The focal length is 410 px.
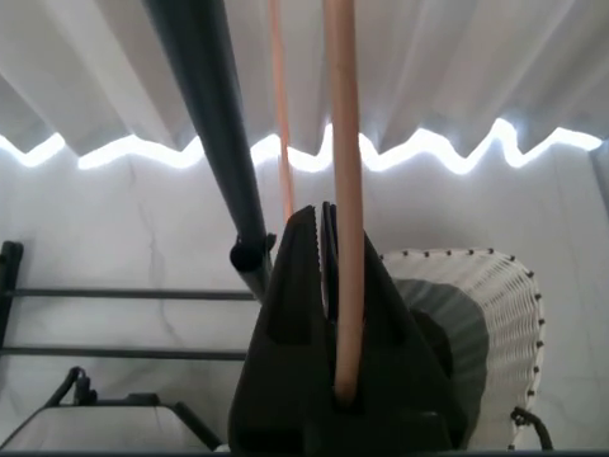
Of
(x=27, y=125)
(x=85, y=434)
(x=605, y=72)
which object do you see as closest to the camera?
(x=85, y=434)

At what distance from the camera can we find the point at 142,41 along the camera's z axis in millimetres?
784

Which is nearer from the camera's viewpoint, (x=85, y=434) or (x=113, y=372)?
(x=85, y=434)

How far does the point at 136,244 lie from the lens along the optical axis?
106.0cm

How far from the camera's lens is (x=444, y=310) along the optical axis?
81.3cm

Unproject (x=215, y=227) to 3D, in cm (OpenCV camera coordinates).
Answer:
(-23.6, -0.3, 107.4)

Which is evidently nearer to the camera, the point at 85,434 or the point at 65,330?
the point at 85,434

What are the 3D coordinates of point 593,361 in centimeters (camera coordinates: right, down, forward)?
(69.3, 31.9, 100.4)

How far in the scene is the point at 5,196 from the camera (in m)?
1.08

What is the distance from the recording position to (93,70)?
2.832 ft

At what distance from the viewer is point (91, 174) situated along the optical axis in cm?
110.2

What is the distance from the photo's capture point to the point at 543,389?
977mm

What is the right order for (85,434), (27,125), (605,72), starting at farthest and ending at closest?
(27,125), (605,72), (85,434)

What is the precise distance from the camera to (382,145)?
43.49 inches

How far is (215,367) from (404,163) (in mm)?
725

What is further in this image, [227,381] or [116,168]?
[116,168]

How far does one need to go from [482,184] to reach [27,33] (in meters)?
1.11

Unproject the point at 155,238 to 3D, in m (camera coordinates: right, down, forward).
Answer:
(-0.393, 0.024, 1.065)

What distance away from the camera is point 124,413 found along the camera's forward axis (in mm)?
704

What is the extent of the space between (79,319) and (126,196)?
0.34 meters

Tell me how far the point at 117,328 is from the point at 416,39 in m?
0.94

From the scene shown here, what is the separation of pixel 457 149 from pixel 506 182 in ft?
0.53

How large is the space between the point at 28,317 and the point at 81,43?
67.8 cm
